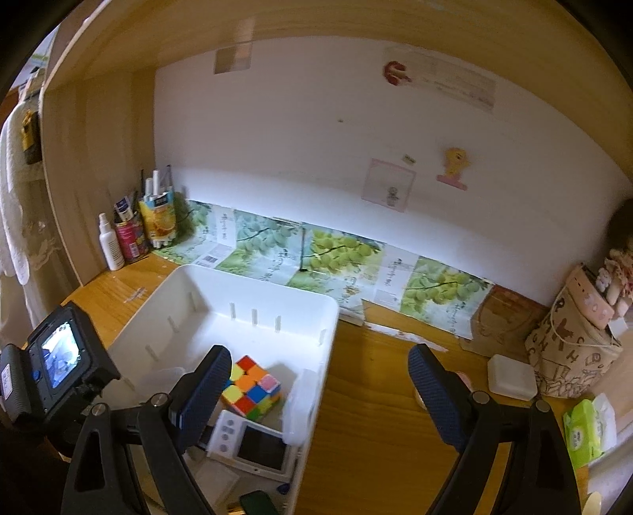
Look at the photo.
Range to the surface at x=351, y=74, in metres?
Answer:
approx. 0.273 metres
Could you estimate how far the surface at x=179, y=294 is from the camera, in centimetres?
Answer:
approx. 33.6 centimetres
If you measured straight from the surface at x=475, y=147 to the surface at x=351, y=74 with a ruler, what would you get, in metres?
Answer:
approx. 0.218 metres
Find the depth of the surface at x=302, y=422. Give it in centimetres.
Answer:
approx. 22.1 centimetres
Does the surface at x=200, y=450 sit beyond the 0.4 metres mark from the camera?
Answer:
no
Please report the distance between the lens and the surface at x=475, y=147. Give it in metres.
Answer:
approx. 0.274 metres
